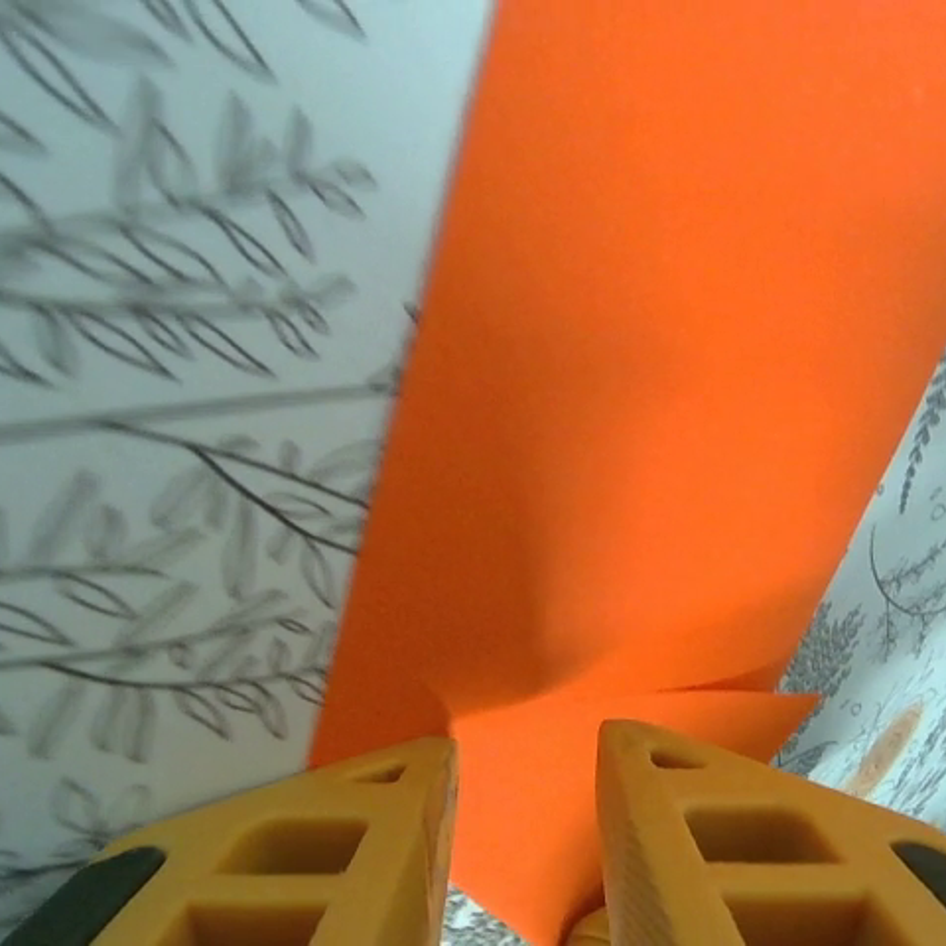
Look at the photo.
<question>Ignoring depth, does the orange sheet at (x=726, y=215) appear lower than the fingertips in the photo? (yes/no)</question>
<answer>No</answer>
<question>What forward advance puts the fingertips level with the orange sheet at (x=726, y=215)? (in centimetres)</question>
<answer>1.8 centimetres</answer>
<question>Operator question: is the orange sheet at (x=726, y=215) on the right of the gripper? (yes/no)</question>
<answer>Yes</answer>
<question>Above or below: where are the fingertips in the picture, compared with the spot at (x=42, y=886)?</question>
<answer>Above</answer>
